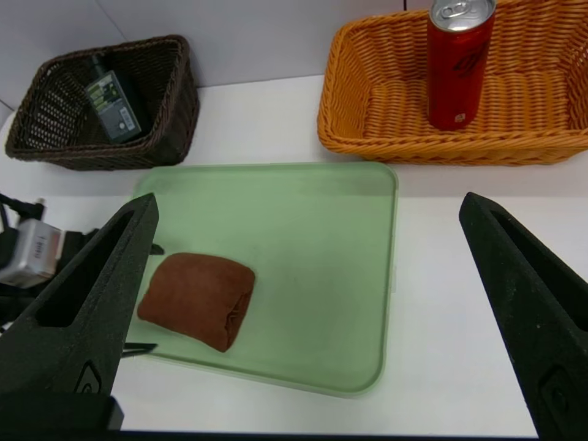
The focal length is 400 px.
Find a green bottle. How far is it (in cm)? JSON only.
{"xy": [113, 104], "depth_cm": 59.7}
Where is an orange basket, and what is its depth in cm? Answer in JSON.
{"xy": [331, 116], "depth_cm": 45.3}
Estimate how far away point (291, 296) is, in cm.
45.7
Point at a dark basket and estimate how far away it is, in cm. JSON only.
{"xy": [179, 104], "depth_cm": 56.1}
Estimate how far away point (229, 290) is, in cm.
43.8
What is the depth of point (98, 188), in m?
0.65
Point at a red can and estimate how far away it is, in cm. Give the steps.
Pixel: (457, 73)
Endpoints: (428, 63), (484, 66)
Span in pixels = sqrt((484 - 428)^2 + (66 - 63)^2) = 56 px
Real span ≈ 5.3 cm
Depth = focal length * real span / span in pixels = 400 * 5.3 / 56 = 37.9 cm
